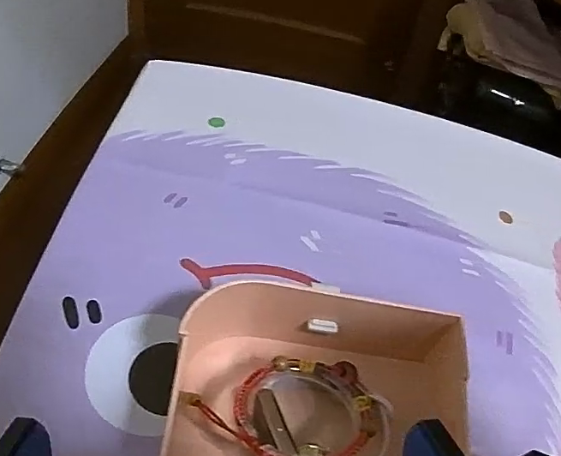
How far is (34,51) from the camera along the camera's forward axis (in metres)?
1.05

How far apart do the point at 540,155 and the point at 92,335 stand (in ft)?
1.37

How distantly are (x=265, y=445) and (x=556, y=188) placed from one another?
0.36 m

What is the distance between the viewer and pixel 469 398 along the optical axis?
27.3 centimetres

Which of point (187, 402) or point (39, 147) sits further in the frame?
point (39, 147)

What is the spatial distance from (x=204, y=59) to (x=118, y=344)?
1534mm

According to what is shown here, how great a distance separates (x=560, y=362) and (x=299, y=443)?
0.614 ft

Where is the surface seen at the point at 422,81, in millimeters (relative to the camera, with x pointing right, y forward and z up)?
(435, 1526, 449)

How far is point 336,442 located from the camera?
0.24 m

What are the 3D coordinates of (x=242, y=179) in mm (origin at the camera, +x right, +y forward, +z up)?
(-25, 354, 33)

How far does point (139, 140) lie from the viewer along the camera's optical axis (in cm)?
36.4

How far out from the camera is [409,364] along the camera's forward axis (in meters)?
0.27

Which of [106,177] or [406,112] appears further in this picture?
[406,112]

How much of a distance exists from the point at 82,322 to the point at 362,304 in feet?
0.47

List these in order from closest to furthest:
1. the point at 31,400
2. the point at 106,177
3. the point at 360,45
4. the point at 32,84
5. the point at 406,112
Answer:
the point at 31,400 → the point at 106,177 → the point at 406,112 → the point at 32,84 → the point at 360,45

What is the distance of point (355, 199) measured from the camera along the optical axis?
0.36 m

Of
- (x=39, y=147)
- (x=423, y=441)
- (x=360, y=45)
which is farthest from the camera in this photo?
(x=360, y=45)

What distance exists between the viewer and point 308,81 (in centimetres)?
165.4

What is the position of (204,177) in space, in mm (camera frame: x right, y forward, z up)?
(-50, 349, 34)

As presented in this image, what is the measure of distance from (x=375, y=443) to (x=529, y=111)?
43.37 inches

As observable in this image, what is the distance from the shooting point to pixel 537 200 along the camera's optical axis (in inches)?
16.03

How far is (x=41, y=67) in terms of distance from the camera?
1106 millimetres
